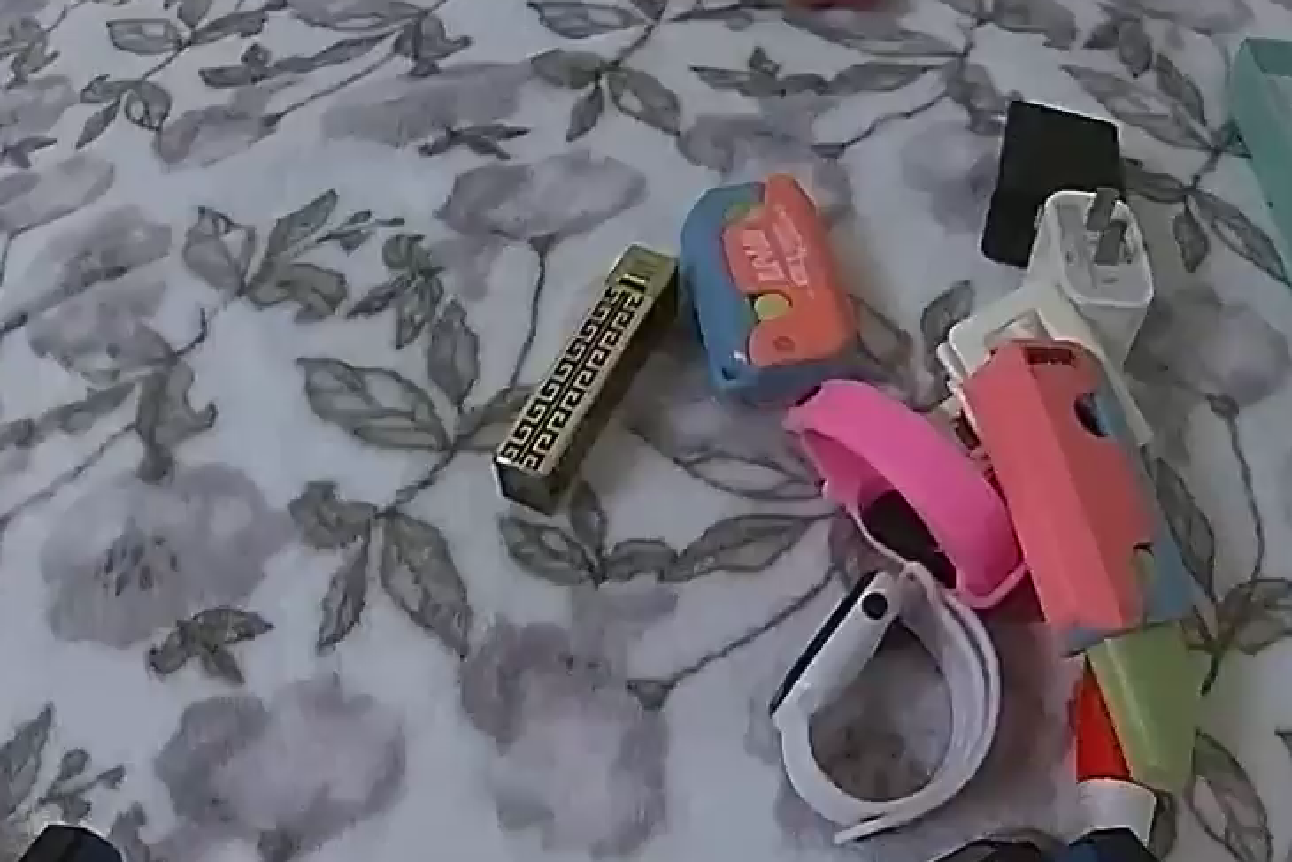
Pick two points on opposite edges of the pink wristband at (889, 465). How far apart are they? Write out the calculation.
Actual size ≈ 6.6 cm
Edges: (816, 387), (1010, 593)
Size in pixels = sqrt((1010 - 816)^2 + (593 - 387)^2) = 283 px
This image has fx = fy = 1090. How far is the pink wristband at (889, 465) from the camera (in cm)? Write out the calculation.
Distance from the camera = focal length * actual size / size in pixels = 1090 * 6.6 / 283 = 25.4 cm
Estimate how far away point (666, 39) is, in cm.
38.7
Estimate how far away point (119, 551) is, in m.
0.302
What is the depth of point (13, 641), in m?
0.291
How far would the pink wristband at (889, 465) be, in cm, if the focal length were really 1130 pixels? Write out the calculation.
Distance from the camera = focal length * actual size / size in pixels = 1130 * 6.6 / 283 = 26.4 cm
